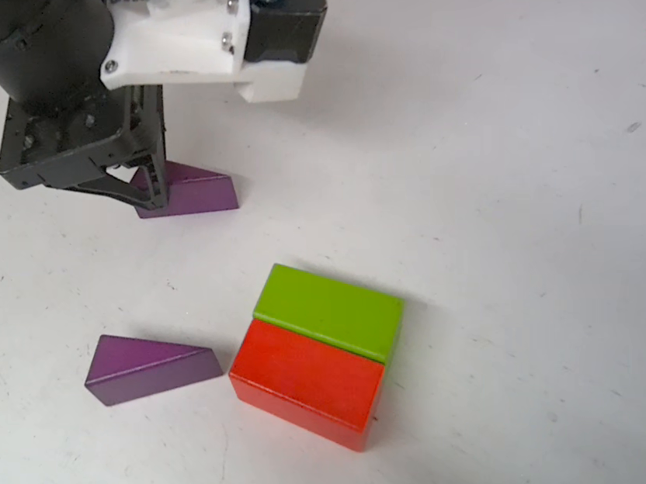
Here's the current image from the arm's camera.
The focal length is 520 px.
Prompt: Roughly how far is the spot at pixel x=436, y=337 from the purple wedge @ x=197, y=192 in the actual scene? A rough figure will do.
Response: 15 centimeters.

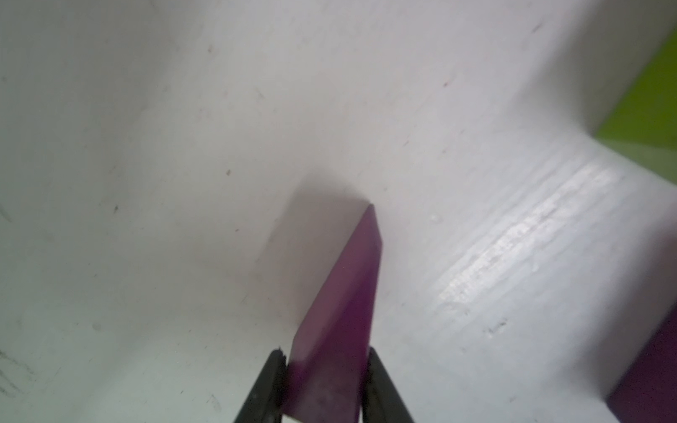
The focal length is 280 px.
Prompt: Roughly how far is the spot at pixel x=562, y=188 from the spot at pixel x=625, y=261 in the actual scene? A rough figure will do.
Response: 3 centimeters.

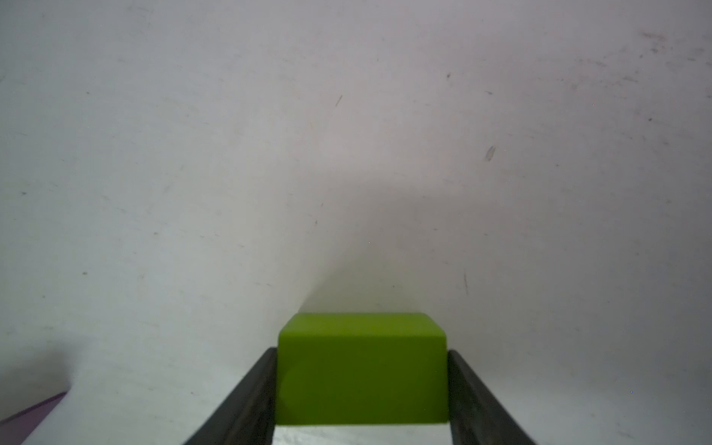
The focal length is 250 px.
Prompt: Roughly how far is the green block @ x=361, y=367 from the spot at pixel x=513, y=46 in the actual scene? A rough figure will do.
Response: 17 centimeters.

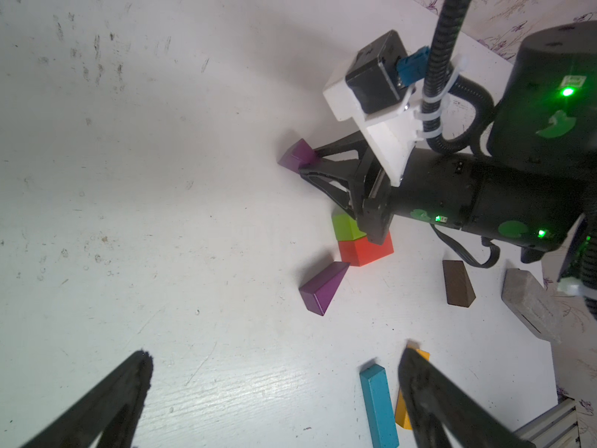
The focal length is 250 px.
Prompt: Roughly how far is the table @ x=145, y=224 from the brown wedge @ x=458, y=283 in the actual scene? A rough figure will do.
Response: 43 centimeters.

